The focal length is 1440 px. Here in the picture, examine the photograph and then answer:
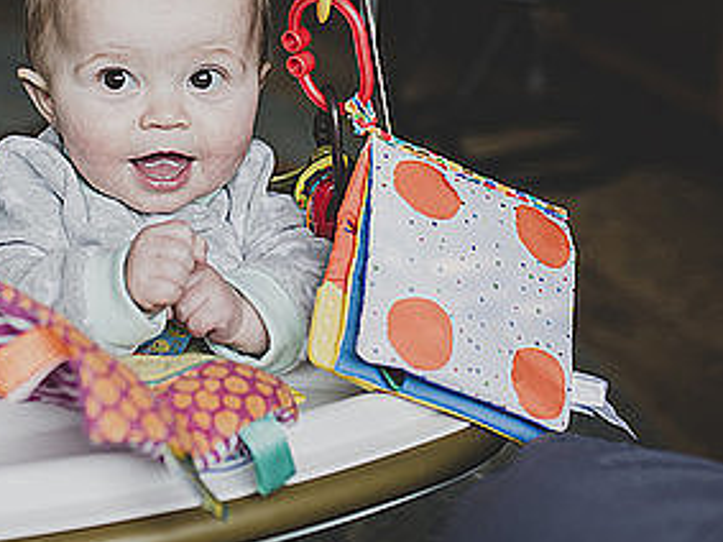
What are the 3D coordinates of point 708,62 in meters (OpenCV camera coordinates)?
(0.53, -0.32, 2.27)

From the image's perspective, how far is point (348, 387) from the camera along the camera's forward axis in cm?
88

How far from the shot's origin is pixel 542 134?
2.43 metres

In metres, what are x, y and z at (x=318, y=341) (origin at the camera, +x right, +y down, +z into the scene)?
(-0.02, 0.04, 0.80)

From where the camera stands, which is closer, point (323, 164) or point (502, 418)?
point (502, 418)

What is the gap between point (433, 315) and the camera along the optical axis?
83 centimetres

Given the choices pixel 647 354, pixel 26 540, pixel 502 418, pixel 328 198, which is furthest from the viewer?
pixel 647 354

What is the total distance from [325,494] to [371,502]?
3 centimetres

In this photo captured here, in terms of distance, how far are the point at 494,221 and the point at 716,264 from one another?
46.0 inches

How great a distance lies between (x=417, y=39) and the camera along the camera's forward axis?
2.76m

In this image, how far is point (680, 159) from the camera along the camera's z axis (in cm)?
232

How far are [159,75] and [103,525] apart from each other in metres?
0.30

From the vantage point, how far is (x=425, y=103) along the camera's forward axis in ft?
7.41

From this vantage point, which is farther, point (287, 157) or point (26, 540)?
point (287, 157)

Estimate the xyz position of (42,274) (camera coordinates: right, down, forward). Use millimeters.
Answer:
(-191, 3, 854)

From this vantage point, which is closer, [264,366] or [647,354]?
[264,366]

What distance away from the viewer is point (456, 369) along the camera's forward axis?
0.81 m

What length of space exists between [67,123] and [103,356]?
23 centimetres

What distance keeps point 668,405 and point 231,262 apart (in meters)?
0.82

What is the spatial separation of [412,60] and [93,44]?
6.07 feet

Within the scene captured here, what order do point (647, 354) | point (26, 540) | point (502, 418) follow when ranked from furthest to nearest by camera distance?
point (647, 354), point (502, 418), point (26, 540)

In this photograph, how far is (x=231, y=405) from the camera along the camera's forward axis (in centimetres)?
74

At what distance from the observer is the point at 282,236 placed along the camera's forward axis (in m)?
0.96
